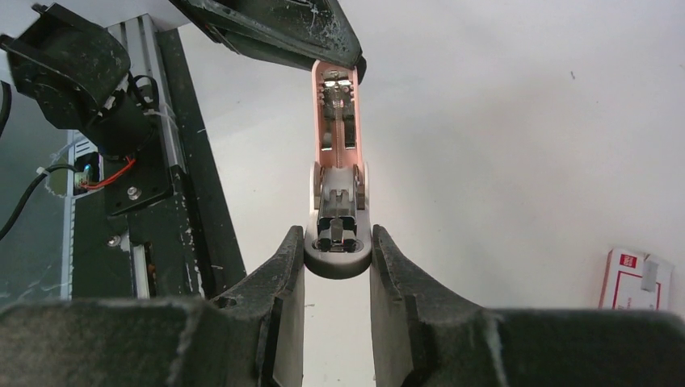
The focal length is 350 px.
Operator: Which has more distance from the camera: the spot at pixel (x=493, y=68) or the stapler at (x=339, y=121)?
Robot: spot at pixel (x=493, y=68)
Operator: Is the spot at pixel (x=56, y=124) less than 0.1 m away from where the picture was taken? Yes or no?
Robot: no
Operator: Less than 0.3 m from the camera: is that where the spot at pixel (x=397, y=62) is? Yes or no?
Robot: no
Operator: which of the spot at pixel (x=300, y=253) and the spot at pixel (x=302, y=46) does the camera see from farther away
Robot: spot at pixel (x=302, y=46)
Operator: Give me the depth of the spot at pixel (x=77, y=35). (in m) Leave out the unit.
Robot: 0.308
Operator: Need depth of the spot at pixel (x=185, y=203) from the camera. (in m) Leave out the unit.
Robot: 0.364
